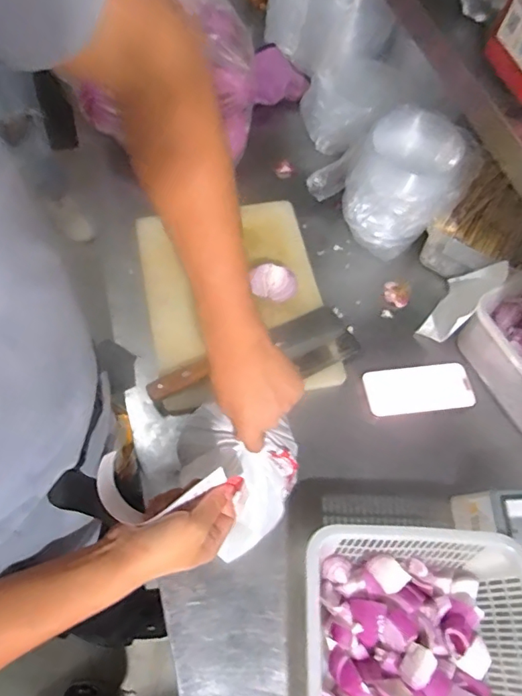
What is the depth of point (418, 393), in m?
0.766
